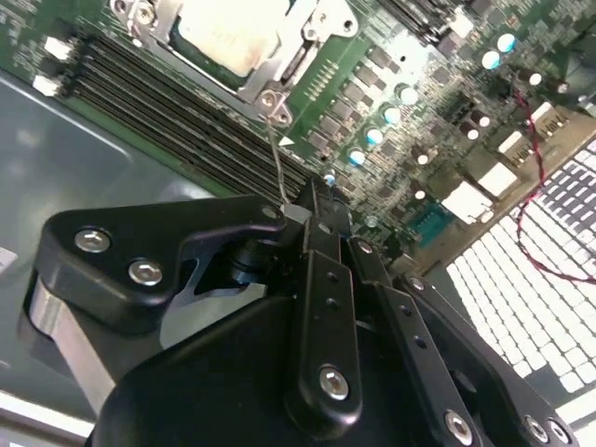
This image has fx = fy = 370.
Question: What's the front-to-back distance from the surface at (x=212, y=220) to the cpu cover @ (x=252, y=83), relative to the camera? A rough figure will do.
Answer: 4 inches.

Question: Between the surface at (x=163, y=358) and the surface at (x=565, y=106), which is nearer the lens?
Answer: The surface at (x=163, y=358).

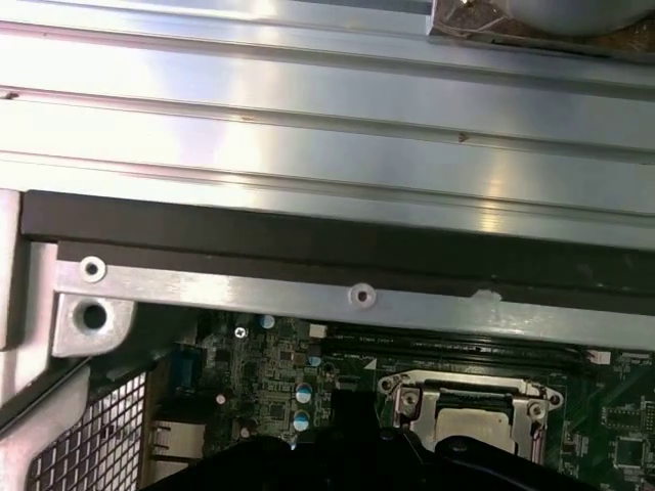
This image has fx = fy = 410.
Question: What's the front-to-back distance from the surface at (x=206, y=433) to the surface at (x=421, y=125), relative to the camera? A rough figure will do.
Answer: 2 inches.

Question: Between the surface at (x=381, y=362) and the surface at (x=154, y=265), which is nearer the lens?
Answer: The surface at (x=154, y=265).

